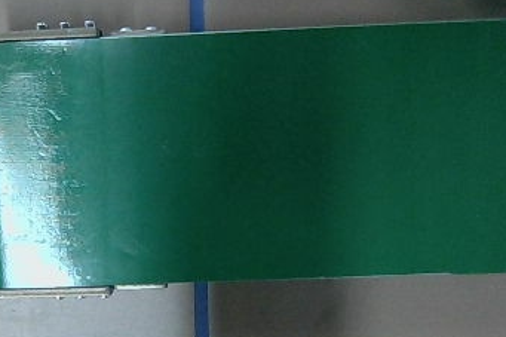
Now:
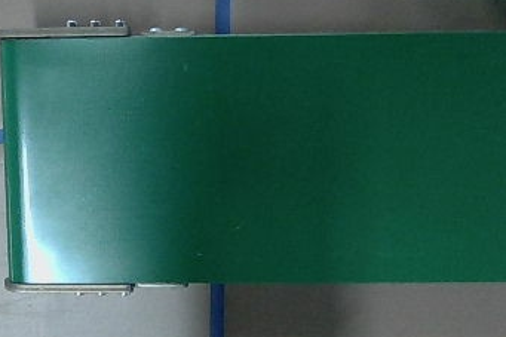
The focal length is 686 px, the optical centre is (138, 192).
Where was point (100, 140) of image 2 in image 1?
[74, 142]
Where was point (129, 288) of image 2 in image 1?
[109, 291]
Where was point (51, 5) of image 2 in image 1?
[22, 8]
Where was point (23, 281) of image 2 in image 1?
[2, 286]
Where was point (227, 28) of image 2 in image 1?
[202, 26]
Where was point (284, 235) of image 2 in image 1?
[262, 232]
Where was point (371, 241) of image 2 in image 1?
[351, 235]
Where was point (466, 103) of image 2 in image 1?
[442, 93]
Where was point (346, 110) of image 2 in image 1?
[321, 104]
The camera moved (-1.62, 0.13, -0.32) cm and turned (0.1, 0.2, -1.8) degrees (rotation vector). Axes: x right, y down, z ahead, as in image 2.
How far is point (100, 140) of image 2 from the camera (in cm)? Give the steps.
Same point in image 1: (74, 142)
Lens distortion: small
With the camera's turn undone = (74, 142) rotated by (-0.1, -0.2, 1.8) degrees = (73, 141)
Shift in x = 73 - 100 = -27 px
Pixels from centre = 73 - 138 = -65 px
Depth = (focal length * move right - pixels from centre * move ahead) / shift = (686 * (-1.62) - (-65) * (-0.32)) / (-27) = (-1111.32 - 20.8) / (-27) = -1132.12 / (-27) = 41.9 cm
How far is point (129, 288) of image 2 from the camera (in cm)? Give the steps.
Same point in image 1: (109, 291)
Lens distortion: small
With the camera's turn undone = (109, 291) rotated by (-0.1, -0.2, 1.8) degrees = (103, 291)
Shift in x = 103 - 129 = -26 px
Pixels from centre = 103 - 138 = -35 px
Depth = (focal length * move right - pixels from centre * move ahead) / shift = (686 * (-1.62) - (-35) * (-0.32)) / (-26) = (-1111.32 - 11.2) / (-26) = -1122.52 / (-26) = 43.2 cm
